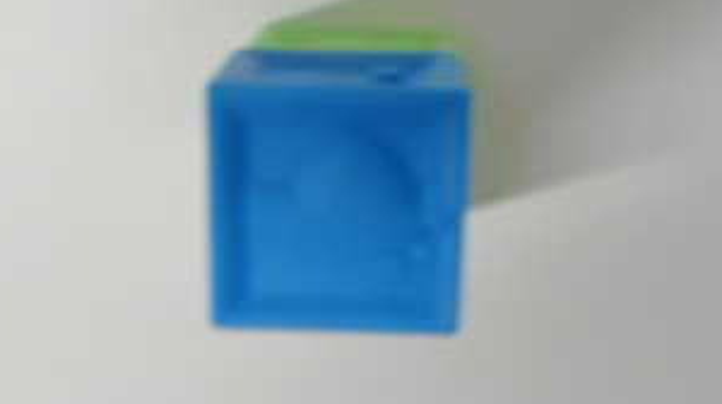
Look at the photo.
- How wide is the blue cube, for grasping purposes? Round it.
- 0.05 m
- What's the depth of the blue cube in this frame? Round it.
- 0.25 m
